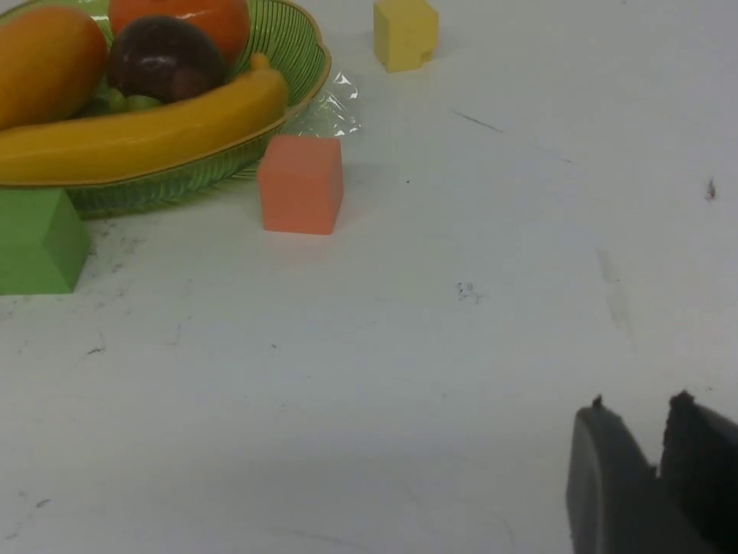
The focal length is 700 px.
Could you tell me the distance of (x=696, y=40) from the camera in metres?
0.514

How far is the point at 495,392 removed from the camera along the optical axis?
279 millimetres

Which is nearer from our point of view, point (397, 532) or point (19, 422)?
point (397, 532)

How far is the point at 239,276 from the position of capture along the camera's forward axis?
0.333 m

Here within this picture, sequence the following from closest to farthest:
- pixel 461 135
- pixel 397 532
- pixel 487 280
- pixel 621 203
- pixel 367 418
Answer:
pixel 397 532 → pixel 367 418 → pixel 487 280 → pixel 621 203 → pixel 461 135

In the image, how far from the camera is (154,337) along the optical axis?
30.4cm

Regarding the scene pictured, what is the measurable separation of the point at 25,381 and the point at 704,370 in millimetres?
279

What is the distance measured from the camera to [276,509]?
243 mm

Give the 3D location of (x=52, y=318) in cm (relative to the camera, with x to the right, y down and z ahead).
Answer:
(-14.2, 1.9, 31.4)

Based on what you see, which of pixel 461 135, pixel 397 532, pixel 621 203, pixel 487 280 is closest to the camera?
pixel 397 532

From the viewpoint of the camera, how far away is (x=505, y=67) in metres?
0.487

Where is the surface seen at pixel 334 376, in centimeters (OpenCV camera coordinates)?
(-1.4, 4.1, 28.7)

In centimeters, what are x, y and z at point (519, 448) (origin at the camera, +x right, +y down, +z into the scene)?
(5.6, 6.4, 26.0)

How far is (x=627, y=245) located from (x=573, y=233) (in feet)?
0.087

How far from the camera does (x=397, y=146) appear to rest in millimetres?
416

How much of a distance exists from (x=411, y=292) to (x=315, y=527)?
0.121m

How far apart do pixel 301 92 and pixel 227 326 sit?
0.537ft

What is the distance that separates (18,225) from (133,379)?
0.087m

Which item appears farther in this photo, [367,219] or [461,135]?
[461,135]

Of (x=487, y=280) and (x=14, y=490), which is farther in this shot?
(x=487, y=280)

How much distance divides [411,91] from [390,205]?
0.413ft

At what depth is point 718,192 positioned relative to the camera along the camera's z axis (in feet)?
1.231

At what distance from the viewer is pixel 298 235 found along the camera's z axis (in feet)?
1.165
